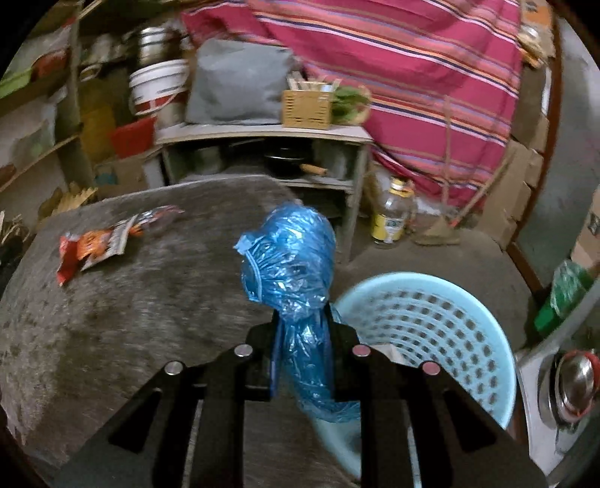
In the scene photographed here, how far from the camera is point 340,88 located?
743 mm

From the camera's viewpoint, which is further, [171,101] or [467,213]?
[467,213]

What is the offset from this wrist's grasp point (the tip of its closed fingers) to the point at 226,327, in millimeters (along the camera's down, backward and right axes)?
(45, -85, -76)

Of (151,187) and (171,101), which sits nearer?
(151,187)

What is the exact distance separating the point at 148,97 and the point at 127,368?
3.453ft

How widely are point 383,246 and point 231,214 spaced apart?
884 mm

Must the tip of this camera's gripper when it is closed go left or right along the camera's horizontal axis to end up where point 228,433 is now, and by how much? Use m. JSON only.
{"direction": "left", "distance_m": 0.019}

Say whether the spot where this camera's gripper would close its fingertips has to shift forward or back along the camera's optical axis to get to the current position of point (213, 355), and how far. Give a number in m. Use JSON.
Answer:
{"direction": "forward", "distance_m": 0.059}

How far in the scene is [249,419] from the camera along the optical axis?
0.466 feet

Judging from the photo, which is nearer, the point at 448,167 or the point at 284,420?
the point at 284,420

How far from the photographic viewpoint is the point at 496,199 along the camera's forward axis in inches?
42.44

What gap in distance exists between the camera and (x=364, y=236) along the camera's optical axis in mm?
1139

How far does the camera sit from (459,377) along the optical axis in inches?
9.23

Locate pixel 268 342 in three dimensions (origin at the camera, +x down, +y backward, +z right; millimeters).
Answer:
(38, -86, -13)

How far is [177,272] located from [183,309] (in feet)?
0.207

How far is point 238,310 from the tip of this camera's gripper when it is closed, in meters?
0.125

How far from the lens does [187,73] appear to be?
0.740 metres

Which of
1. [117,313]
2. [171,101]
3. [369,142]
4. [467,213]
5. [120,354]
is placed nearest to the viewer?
[120,354]

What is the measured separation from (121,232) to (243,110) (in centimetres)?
63.6

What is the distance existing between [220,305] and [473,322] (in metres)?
0.319

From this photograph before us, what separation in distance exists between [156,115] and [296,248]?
3.182 feet

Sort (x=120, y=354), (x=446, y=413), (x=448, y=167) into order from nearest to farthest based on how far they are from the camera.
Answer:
(x=446, y=413) < (x=120, y=354) < (x=448, y=167)

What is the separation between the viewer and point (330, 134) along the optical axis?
25.61 inches

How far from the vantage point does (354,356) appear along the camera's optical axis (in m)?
0.074

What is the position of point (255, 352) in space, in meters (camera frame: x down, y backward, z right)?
(0.040, -0.079, -0.017)

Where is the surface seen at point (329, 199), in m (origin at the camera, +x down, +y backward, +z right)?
(-0.207, -1.012, 0.124)

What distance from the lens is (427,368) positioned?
2.48 inches
